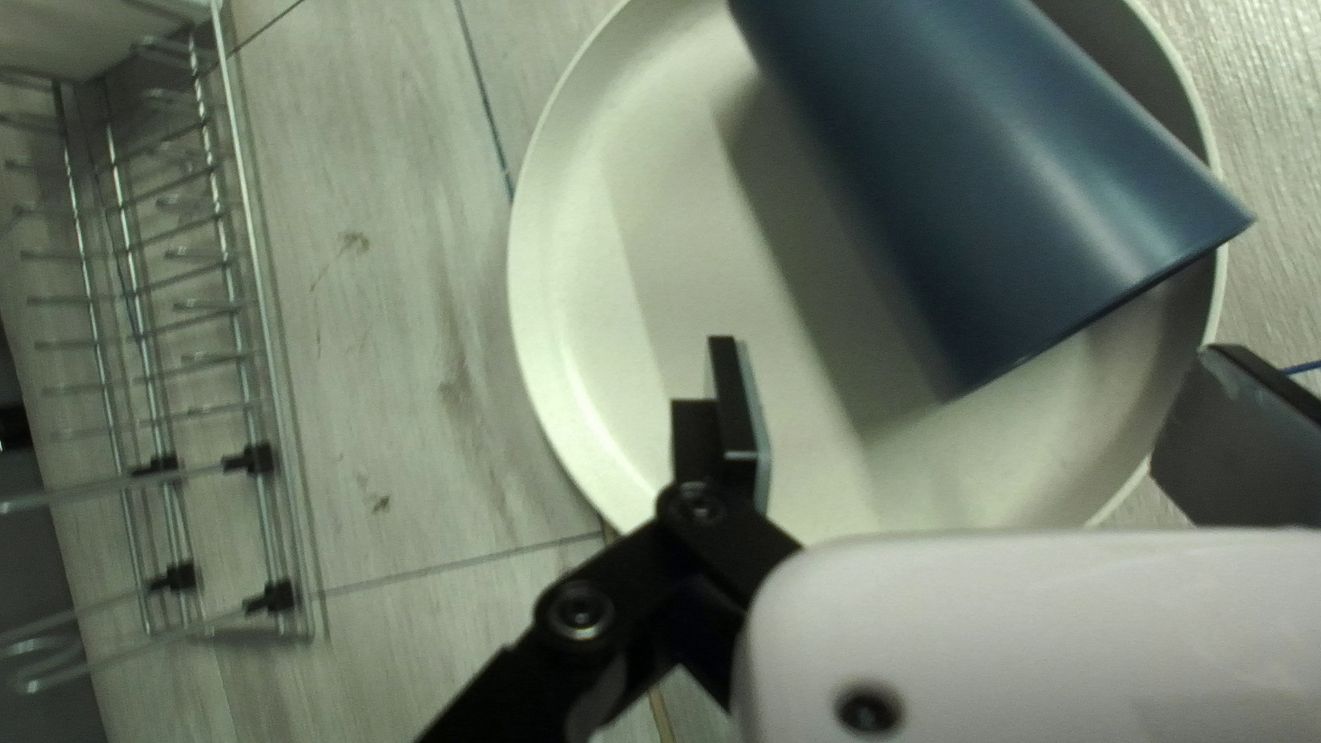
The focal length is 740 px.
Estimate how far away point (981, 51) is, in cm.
18.5
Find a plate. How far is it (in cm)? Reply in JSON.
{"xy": [681, 241], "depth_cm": 30.8}
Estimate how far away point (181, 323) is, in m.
0.46
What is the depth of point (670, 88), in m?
0.30
